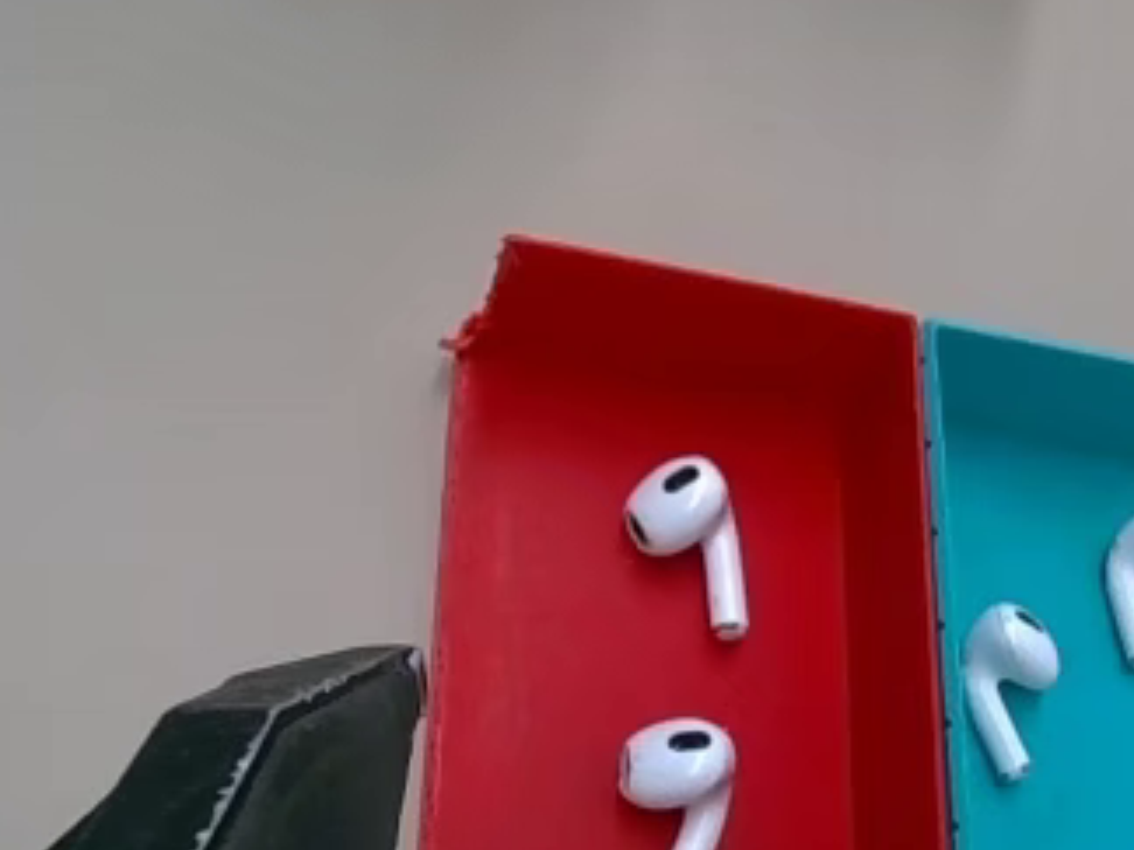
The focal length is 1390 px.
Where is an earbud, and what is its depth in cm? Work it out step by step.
Location: (680, 512)
Edges: (649, 475), (744, 583)
Span in the image = √((744 - 649)² + (583 - 475)²) = 144 px
Physical span ≈ 2.4 cm
Distance from the camera = focal length × physical span / span in the image = 1390 × 2.4 / 144 = 23.2 cm
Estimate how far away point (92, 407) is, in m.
0.219
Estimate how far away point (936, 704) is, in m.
0.215
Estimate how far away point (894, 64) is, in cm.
30.5
